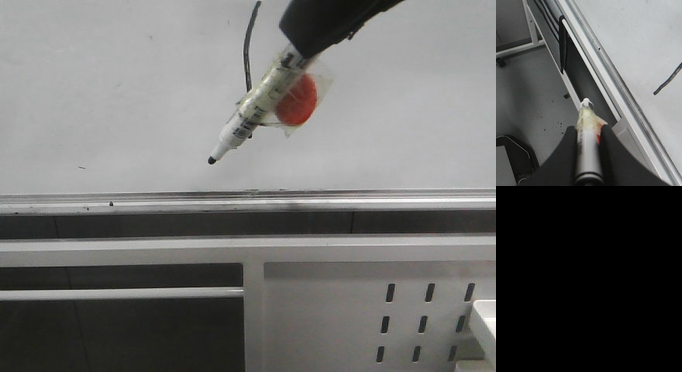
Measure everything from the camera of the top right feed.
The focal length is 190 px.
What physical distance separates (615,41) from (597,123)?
193 millimetres

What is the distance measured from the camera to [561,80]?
127.4 centimetres

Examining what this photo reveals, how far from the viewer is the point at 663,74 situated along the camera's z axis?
0.698 ft

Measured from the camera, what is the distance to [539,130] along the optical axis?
1099 mm

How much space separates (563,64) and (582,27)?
0.313m

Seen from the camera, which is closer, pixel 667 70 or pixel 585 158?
pixel 585 158

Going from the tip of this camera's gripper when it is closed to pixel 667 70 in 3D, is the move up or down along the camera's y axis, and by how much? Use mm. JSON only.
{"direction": "up", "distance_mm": 54}

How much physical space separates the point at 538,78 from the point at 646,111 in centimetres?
108.0

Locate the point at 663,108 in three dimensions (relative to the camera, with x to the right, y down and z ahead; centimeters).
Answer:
(9.2, 1.9, 23.5)

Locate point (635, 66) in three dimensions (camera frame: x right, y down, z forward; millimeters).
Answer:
(64, -35, 256)

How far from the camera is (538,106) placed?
3.855 ft

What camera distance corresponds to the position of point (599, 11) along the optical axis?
0.962ft

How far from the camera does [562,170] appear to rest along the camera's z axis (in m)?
0.069

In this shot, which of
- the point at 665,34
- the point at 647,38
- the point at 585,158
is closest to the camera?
the point at 585,158

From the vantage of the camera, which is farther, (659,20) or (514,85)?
(514,85)

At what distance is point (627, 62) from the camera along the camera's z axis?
0.271 metres

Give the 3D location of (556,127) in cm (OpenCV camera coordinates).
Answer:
(-19.2, 20.3, 111.8)

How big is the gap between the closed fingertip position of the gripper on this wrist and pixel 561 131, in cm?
102.4

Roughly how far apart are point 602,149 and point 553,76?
1217 mm

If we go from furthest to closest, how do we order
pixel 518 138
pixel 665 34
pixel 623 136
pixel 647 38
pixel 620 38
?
pixel 518 138 > pixel 623 136 > pixel 620 38 > pixel 647 38 > pixel 665 34

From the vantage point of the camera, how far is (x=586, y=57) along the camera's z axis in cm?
43.9

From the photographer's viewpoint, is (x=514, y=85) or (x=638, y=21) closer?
(x=638, y=21)

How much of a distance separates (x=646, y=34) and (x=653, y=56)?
27mm

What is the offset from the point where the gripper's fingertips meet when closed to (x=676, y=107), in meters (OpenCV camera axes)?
(0.096, -0.014, 0.094)

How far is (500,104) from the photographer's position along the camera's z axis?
1.149m

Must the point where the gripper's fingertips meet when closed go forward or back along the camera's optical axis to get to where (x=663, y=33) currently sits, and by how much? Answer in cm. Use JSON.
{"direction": "forward", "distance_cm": 7.2}

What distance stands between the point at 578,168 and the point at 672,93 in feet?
0.544
